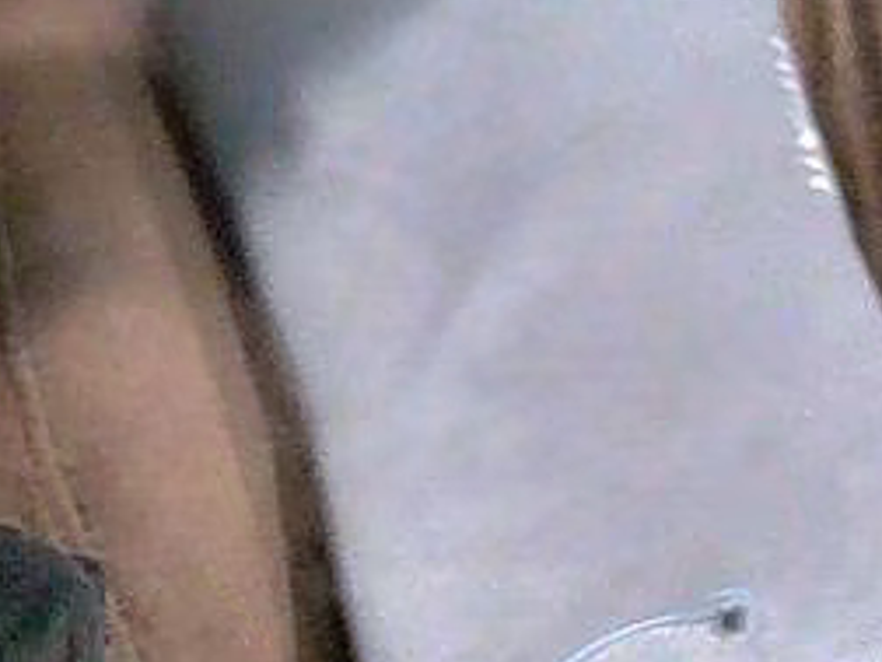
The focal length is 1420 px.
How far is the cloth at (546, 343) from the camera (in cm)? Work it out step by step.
Real size ≈ 21.0 cm
Edge pixels: (310, 413), (854, 254)
Size in the image = sqrt((854 - 310)^2 + (413 - 254)^2) = 567 px
Distance = focal length * real size / size in the image = 1420 * 21.0 / 567 = 52.6 cm
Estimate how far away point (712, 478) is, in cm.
49.1
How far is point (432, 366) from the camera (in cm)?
48.6
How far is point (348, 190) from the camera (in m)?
0.484
